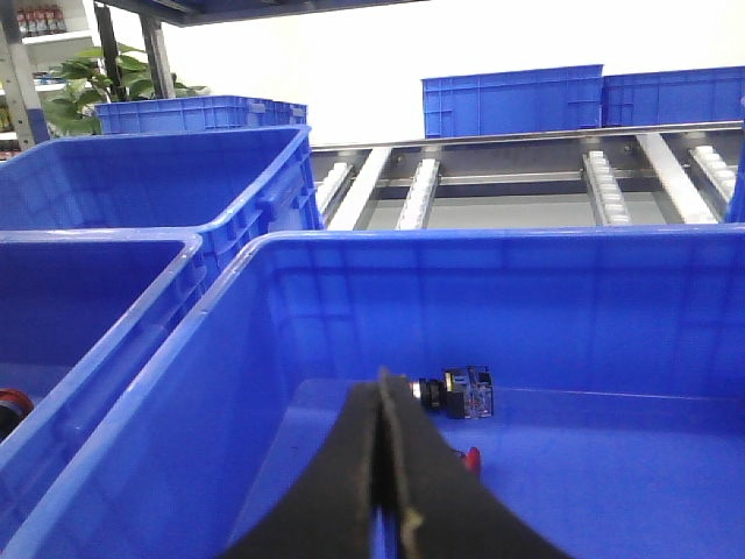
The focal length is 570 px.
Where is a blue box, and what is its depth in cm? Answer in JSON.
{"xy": [554, 98], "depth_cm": 139.2}
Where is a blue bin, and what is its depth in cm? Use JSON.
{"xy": [607, 331], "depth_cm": 47.2}
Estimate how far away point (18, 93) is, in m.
1.467
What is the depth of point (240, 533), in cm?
42.5
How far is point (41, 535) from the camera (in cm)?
25.6
